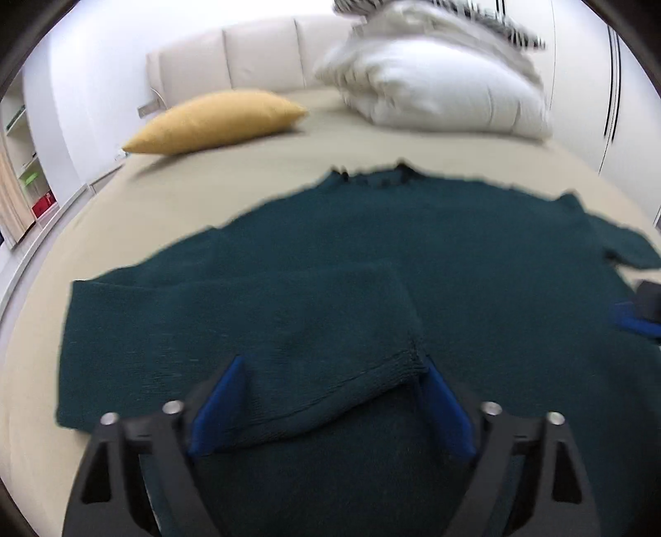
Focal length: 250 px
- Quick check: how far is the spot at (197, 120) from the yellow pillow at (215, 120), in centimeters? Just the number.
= 4
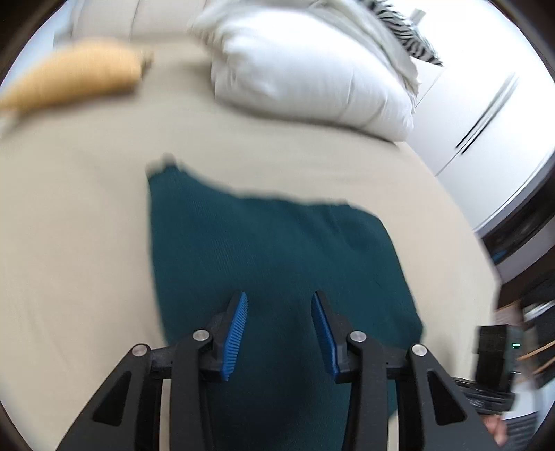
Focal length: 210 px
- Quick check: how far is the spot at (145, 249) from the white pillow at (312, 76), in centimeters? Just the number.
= 37
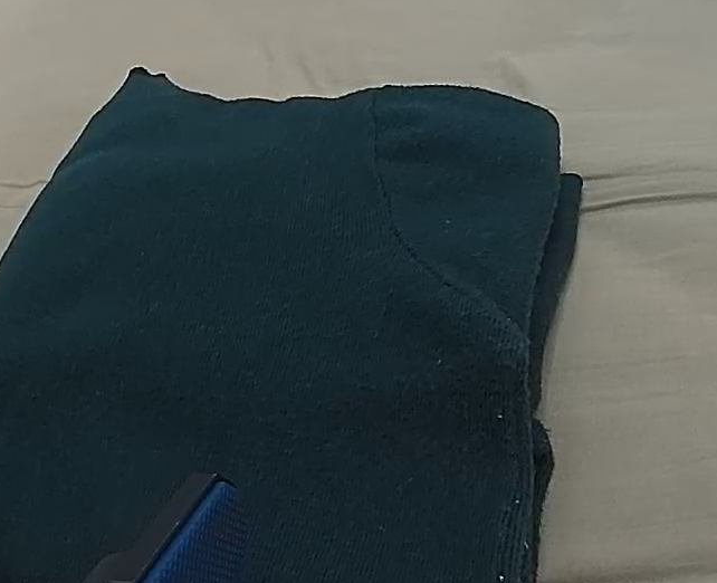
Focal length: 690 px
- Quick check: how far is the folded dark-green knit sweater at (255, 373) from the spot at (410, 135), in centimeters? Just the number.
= 12
